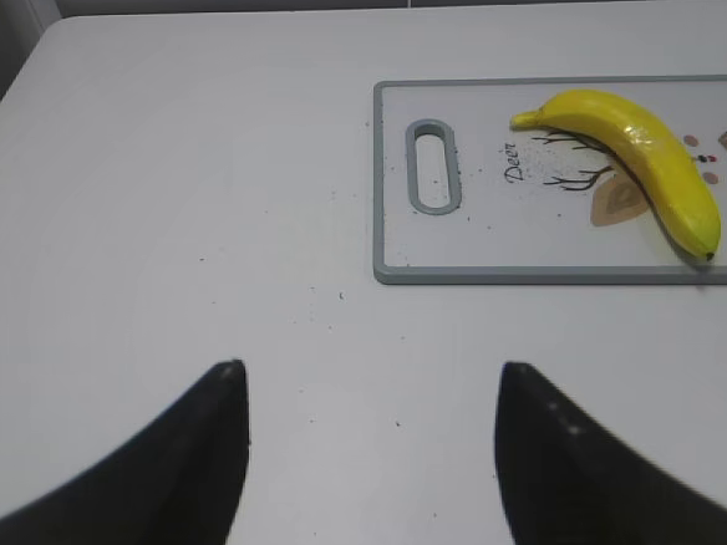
Along the camera's viewing axis, the board near <457, 258> is 42.5cm out.
From where the picture was taken, the spot at <141, 200> is about 47.3cm away.
From the viewpoint of this photo, the spot at <437, 21> is 61.8cm away.
The Euclidean distance from the spot at <61, 427> to the spot at <567, 494> measures 34.7cm.
The camera sees the spot at <459, 429> at a depth of 35.5cm.
Measured from the camera, the spot at <567, 494> is 8.6cm away.
Between the spot at <67, 246> and the spot at <61, 427>, the one that lies farther from the camera is the spot at <67, 246>.
The spot at <459, 429> and the board near <457, 258> are 12.2cm apart.
